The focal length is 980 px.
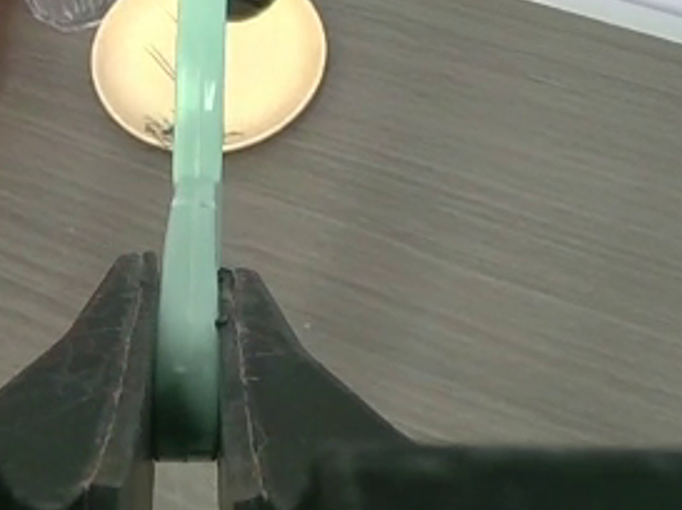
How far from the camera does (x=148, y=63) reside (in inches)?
24.45

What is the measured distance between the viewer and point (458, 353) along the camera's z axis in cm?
55.6

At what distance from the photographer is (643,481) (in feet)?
0.12

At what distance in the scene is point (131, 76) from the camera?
61.5 centimetres

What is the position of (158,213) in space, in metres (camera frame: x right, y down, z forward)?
(-0.111, -0.025, 0.584)

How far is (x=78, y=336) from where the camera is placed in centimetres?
10.6

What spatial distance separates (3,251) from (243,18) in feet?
0.72

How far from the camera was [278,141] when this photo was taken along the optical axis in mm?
606

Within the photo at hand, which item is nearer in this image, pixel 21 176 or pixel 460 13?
pixel 21 176

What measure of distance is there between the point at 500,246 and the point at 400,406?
0.367 ft

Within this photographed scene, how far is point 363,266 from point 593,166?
0.500 ft

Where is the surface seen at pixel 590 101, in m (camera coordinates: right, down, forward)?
(0.152, -0.096, 0.623)

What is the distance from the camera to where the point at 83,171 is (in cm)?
59.5

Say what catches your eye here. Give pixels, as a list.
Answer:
- brush [198,63]

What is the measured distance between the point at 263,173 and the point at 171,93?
0.08 m

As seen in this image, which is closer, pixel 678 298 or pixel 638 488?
pixel 638 488

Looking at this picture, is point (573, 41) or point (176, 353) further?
point (573, 41)

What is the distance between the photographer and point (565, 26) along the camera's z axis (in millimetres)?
646
